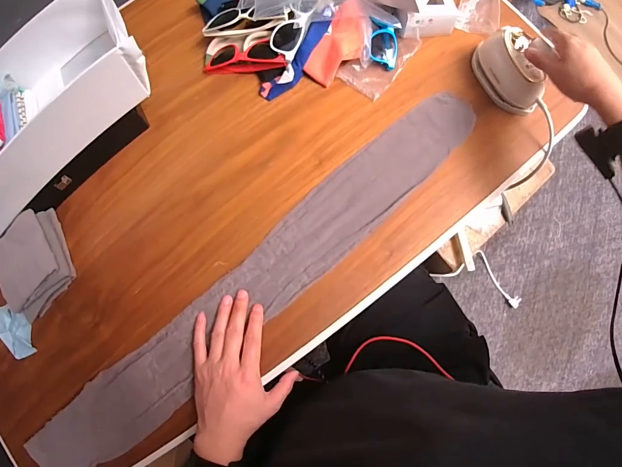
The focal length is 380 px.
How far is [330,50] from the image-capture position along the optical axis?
513mm

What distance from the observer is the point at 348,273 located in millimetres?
475

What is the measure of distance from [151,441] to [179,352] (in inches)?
5.61

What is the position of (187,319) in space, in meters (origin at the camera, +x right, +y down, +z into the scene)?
(-0.166, 0.113, 0.474)

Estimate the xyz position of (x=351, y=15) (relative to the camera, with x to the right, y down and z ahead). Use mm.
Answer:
(48, -323, 495)

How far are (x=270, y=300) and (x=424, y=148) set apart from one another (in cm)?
29.5

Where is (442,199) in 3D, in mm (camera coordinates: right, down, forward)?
(178, -45, 490)

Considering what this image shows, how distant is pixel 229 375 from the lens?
1.396ft

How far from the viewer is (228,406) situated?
1.347 ft

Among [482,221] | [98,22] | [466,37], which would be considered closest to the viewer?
[98,22]

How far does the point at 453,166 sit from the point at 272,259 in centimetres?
28.0

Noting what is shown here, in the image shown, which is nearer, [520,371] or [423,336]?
[423,336]

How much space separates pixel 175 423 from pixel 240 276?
0.748 feet

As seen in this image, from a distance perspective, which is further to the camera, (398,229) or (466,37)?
(466,37)

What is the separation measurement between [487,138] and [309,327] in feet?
1.220

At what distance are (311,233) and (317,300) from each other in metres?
0.087

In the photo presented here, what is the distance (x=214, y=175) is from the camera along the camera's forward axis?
1.684 ft

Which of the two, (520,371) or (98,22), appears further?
(520,371)

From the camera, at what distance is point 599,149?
1.121ft

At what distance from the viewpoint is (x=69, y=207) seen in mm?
523

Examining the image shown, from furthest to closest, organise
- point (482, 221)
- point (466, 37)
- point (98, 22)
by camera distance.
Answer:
1. point (482, 221)
2. point (466, 37)
3. point (98, 22)

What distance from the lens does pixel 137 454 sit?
0.427 metres

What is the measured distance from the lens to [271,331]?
464 mm
